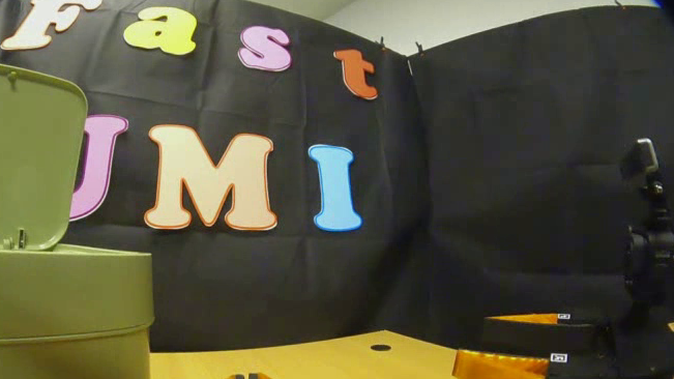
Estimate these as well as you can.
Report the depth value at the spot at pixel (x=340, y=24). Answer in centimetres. 201.6 cm
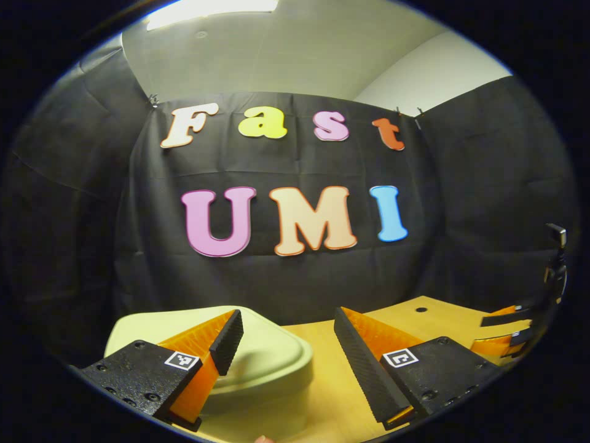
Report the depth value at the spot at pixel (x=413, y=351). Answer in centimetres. 6.1 cm
